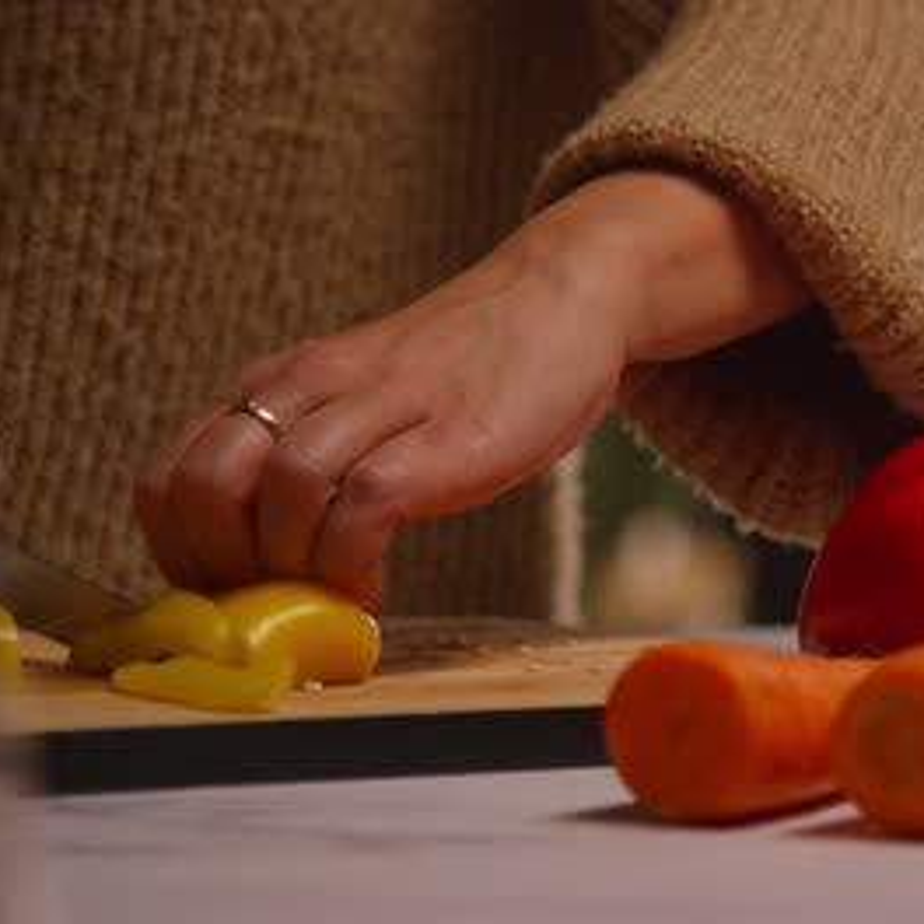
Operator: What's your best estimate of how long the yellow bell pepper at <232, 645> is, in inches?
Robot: 3.2 inches.
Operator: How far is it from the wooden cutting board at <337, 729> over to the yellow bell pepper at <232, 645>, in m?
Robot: 0.096 meters.
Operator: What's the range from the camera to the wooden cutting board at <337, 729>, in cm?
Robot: 73.0 centimeters.
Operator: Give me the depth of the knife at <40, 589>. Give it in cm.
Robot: 90.4 centimeters.
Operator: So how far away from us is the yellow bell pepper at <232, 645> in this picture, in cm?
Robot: 81.7 centimeters.
